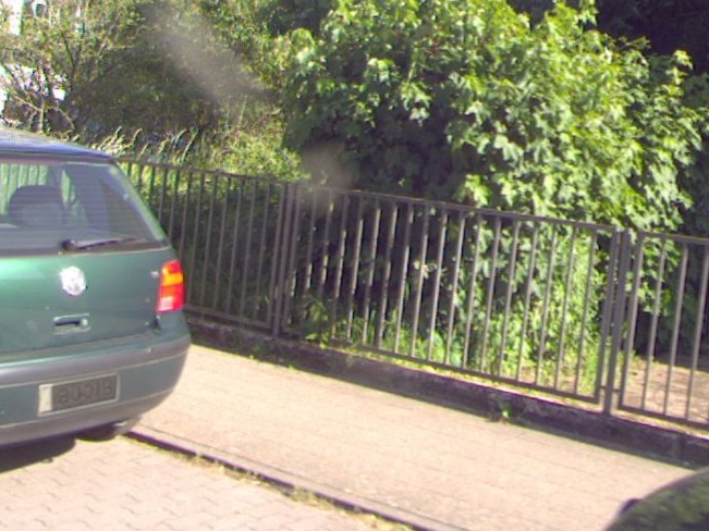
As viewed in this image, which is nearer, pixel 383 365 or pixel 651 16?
pixel 383 365

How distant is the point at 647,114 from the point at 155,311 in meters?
6.10

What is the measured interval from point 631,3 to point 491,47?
7.12m

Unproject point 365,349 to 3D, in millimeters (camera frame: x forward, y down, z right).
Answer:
(7205, 532, 88)

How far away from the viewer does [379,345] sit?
751 centimetres

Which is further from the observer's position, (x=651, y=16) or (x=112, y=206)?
(x=651, y=16)

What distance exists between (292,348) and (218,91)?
1328 cm

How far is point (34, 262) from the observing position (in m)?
4.27

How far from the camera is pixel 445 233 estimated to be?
22.7 feet

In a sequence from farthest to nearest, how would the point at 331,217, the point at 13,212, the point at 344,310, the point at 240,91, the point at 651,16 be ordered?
the point at 240,91, the point at 651,16, the point at 331,217, the point at 344,310, the point at 13,212

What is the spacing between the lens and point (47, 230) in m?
4.57

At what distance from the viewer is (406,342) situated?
737 cm

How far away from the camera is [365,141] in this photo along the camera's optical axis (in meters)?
7.45

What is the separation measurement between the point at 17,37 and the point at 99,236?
11.0 meters

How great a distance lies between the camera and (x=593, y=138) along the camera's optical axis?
766cm

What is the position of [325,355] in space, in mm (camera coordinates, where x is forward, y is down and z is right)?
(7312, 573, -183)

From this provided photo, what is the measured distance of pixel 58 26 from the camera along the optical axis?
1540 centimetres

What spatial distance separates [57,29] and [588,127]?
384 inches

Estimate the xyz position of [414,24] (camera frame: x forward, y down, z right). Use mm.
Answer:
(7677, -1678, 437)

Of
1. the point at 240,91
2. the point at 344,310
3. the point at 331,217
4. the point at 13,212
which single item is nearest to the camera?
the point at 13,212

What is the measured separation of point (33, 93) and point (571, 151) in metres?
9.81

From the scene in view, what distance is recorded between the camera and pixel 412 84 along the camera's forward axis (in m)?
7.30

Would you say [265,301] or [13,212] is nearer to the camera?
[13,212]
